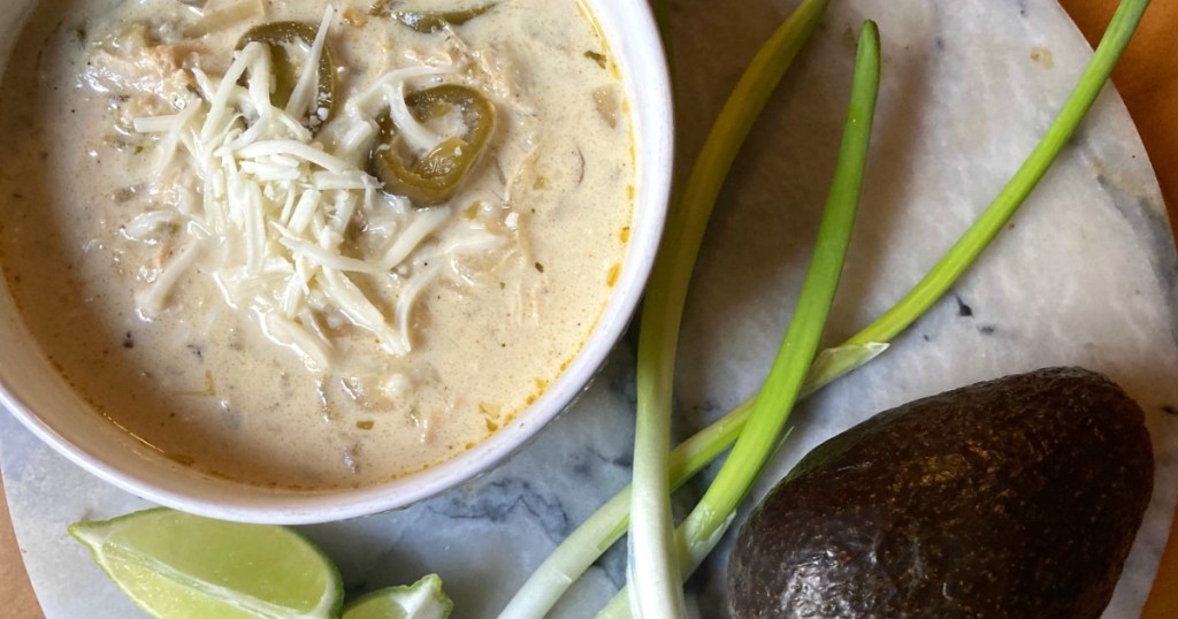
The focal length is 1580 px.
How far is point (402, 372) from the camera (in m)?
0.34
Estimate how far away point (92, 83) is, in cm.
34.9
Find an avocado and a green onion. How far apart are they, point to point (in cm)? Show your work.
Avocado: pixel (958, 510), depth ≈ 33.1 cm
Green onion: pixel (792, 346), depth ≈ 36.2 cm
Gap in the image plane ≈ 4.6 cm
Depth gap = 36.2 - 33.1 = 3.1 cm
Distance = sqrt(gap in the image plane^2 + depth gap^2) = sqrt(4.6^2 + 3.1^2) = 5.5 cm
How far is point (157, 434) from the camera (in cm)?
34.2
